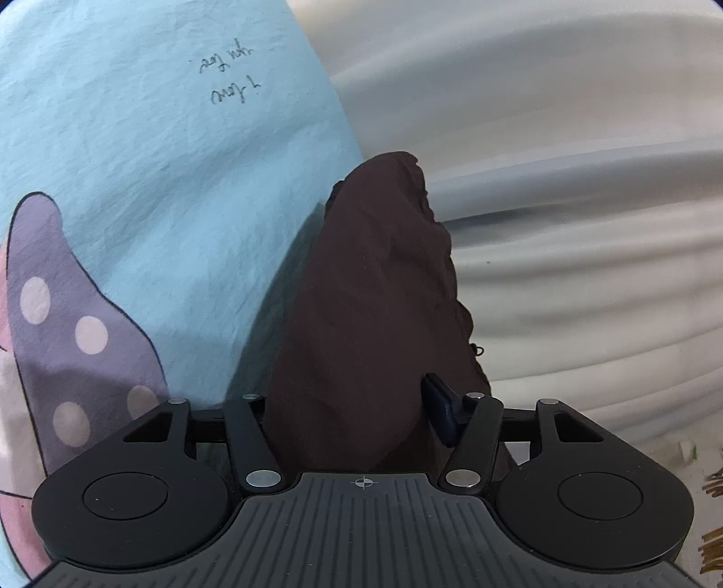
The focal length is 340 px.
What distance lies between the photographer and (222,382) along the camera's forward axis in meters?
0.147

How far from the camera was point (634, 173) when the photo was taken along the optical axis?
33.5cm

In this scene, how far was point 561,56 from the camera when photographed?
0.906 ft

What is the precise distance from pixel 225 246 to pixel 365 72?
1.064 feet

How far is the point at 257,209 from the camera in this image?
0.645 feet

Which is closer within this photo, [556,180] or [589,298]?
[556,180]

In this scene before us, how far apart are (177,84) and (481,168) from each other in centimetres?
37.2

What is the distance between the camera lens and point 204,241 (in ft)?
0.508

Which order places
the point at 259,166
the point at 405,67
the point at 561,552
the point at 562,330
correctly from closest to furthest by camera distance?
1. the point at 561,552
2. the point at 259,166
3. the point at 405,67
4. the point at 562,330

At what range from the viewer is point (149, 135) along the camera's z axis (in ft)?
0.411

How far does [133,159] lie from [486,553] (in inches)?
7.05

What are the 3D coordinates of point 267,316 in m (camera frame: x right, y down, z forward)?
(-0.055, 0.008, 0.187)

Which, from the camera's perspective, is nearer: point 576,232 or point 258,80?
point 258,80

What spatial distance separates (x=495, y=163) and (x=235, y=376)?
0.400 meters

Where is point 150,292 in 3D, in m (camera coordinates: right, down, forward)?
(-0.090, -0.004, 0.122)

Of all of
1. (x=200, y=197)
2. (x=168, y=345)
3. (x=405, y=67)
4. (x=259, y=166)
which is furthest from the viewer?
(x=405, y=67)

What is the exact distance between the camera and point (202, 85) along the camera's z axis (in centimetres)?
15.9

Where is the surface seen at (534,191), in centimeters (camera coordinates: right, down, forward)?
(22.8, -14.8, 39.4)

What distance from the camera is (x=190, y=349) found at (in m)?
0.135

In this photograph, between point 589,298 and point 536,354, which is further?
point 536,354

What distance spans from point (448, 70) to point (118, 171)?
1.237 feet

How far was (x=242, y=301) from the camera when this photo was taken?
0.564 feet

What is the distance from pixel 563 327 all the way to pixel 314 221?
504mm
